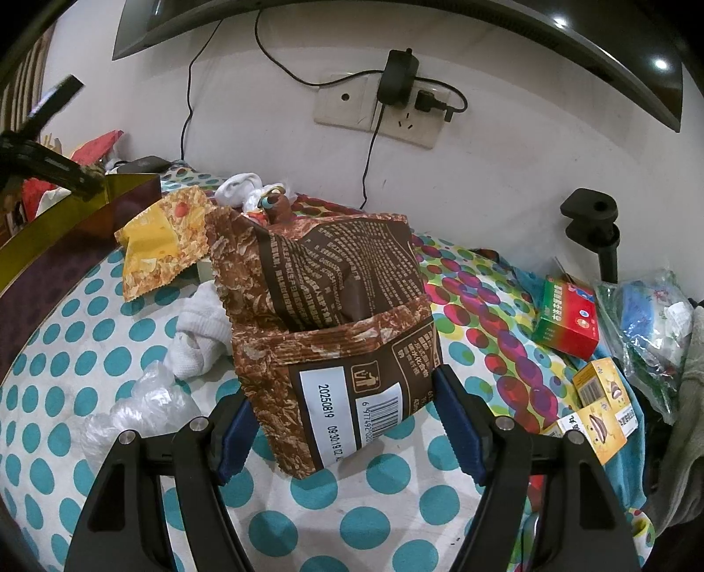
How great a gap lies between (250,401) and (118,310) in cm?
18.0

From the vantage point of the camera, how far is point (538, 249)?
0.315 m

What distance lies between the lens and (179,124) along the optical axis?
38.4cm

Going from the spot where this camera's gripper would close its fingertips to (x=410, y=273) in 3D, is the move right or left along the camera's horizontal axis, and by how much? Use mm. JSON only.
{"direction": "right", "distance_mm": 24}

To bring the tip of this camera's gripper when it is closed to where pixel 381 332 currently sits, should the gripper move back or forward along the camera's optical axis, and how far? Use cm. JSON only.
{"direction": "back", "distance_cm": 3.6}

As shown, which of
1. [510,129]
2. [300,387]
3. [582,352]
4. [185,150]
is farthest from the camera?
[185,150]

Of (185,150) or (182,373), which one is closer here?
(182,373)

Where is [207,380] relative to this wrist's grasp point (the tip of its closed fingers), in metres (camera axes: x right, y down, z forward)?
(-0.091, 0.014, 0.016)

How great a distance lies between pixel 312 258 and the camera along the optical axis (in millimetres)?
91

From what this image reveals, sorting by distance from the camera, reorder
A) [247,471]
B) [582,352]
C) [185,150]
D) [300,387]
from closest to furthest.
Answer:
[300,387], [247,471], [582,352], [185,150]

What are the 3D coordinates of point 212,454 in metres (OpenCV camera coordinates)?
(-0.040, 0.044, 0.061)

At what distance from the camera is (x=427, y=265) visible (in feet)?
0.968

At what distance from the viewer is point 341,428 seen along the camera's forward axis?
0.299 feet

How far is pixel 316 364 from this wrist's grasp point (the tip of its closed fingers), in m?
0.047

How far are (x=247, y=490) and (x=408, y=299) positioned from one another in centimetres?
12.1

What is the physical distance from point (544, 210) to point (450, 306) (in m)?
0.211

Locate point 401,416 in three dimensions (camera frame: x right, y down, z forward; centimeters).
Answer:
(2.0, 4.7, 9.9)

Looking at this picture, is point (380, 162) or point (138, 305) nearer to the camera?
point (138, 305)

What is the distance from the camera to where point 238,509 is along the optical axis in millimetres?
94

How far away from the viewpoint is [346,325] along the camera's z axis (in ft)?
0.289

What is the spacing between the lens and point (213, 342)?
14.0 cm

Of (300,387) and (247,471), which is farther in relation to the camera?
(247,471)

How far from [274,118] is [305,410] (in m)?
0.414

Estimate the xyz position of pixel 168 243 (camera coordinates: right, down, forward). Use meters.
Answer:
(-0.159, -0.048, 0.193)

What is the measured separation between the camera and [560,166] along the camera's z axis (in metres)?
0.239

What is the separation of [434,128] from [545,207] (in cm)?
18.1

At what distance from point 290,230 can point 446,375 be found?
0.084 metres
